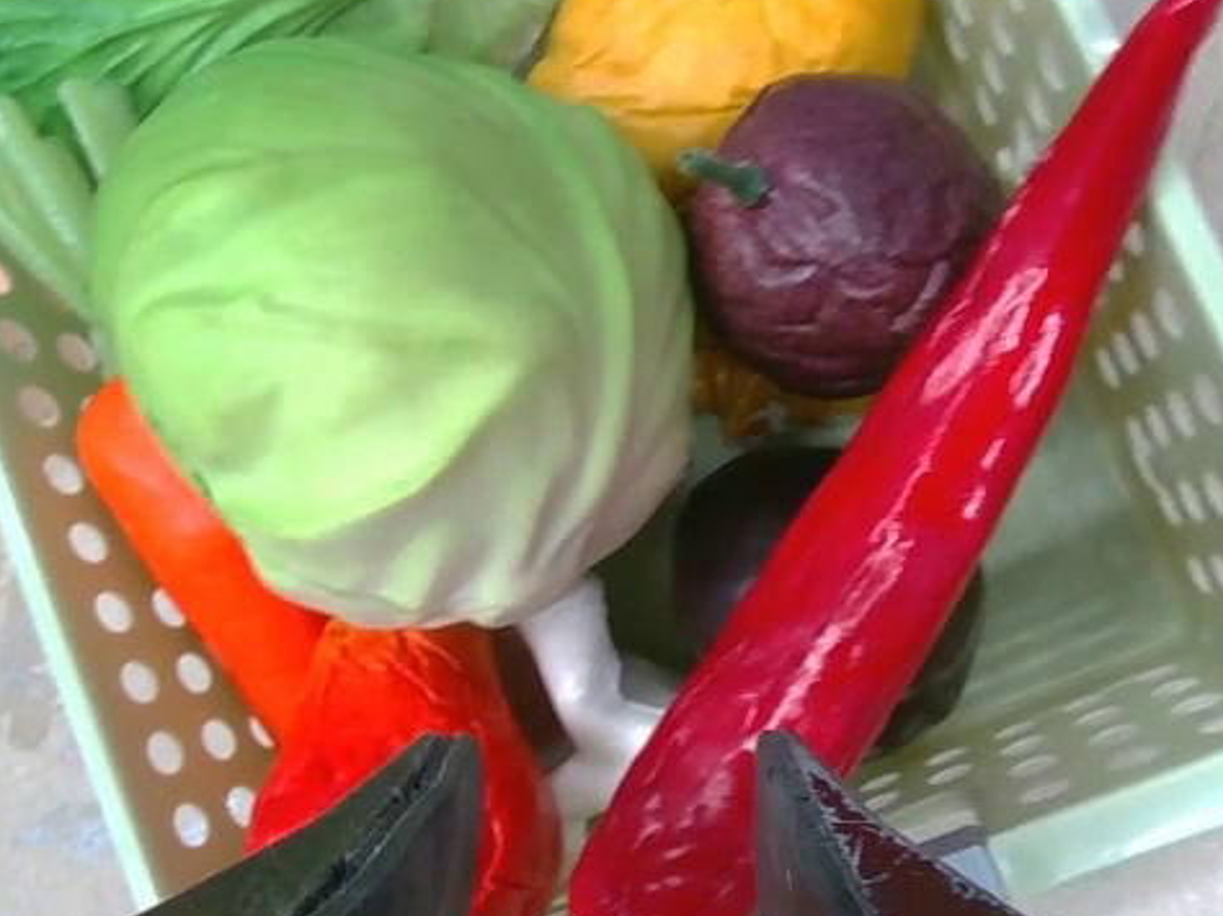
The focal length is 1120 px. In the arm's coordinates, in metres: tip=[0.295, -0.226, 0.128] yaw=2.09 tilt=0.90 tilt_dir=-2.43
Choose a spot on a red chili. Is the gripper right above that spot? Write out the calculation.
Red chili: pixel (904, 483)
Where the gripper would land: (649, 736)
Gap right in the picture ≈ 0.037 m
Gap up in the picture ≈ 0.037 m
Picture right, in the arm's axes = (cos(yaw), sin(yaw)) = (cos(2.09), sin(2.09)) = (-0.496, 0.868)
Picture up, in the arm's axes = (-sin(yaw), cos(yaw)) = (-0.868, -0.496)
Move = gap right * picture right + gap up * picture up = 0.037 * (-0.496, 0.868) + 0.037 * (-0.868, -0.496) = (-0.050, 0.014) m
New position = tip + move = (0.295, -0.226) + (-0.050, 0.014) = (0.245, -0.212) m
Length of the move = sqrt((-0.050)^2 + 0.014^2) = 0.052 m
Lined up (within 0.02 m)? 0.052 >= 0.02, so no
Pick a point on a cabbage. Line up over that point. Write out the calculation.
Cabbage: pixel (388, 328)
Where the gripper would land: (649, 736)
Gap right in the picture ≈ -0.028 m
Gap up in the picture ≈ 0.055 m
Picture right, in the arm's axes = (cos(yaw), sin(yaw)) = (cos(2.09), sin(2.09)) = (-0.496, 0.868)
Picture up, in the arm's axes = (-sin(yaw), cos(yaw)) = (-0.868, -0.496)
Move = gap right * picture right + gap up * picture up = -0.028 * (-0.496, 0.868) + 0.055 * (-0.868, -0.496) = (-0.034, -0.052) m
New position = tip + move = (0.295, -0.226) + (-0.034, -0.052) = (0.261, -0.278) m
Length of the move = sqrt((-0.034)^2 + (-0.052)^2) = 0.062 m
Lined up already (within 0.02 m)? 0.062 >= 0.02, so no
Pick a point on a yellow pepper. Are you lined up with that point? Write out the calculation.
Yellow pepper: pixel (723, 19)
Where the gripper would land: (649, 736)
Gap right in the picture ≈ 0.004 m
Gap up in the picture ≈ 0.129 m
Picture right, in the arm's axes = (cos(yaw), sin(yaw)) = (cos(2.09), sin(2.09)) = (-0.496, 0.868)
Picture up, in the arm's axes = (-sin(yaw), cos(yaw)) = (-0.868, -0.496)
Move = gap right * picture right + gap up * picture up = 0.004 * (-0.496, 0.868) + 0.129 * (-0.868, -0.496) = (-0.114, -0.061) m
New position = tip + move = (0.295, -0.226) + (-0.114, -0.061) = (0.181, -0.287) m
Length of the move = sqrt((-0.114)^2 + (-0.061)^2) = 0.129 m
Lined up (within 0.02 m)? 0.129 >= 0.02, so no
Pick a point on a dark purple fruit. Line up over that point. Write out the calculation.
Dark purple fruit: pixel (839, 199)
Where the gripper would land: (649, 736)
Gap right in the picture ≈ 0.027 m
Gap up in the picture ≈ 0.084 m
Picture right, in the arm's axes = (cos(yaw), sin(yaw)) = (cos(2.09), sin(2.09)) = (-0.496, 0.868)
Picture up, in the arm's axes = (-sin(yaw), cos(yaw)) = (-0.868, -0.496)
Move = gap right * picture right + gap up * picture up = 0.027 * (-0.496, 0.868) + 0.084 * (-0.868, -0.496) = (-0.086, -0.018) m
New position = tip + move = (0.295, -0.226) + (-0.086, -0.018) = (0.209, -0.244) m
Length of the move = sqrt((-0.086)^2 + (-0.018)^2) = 0.088 m
Lined up already (within 0.02 m)? 0.088 >= 0.02, so no
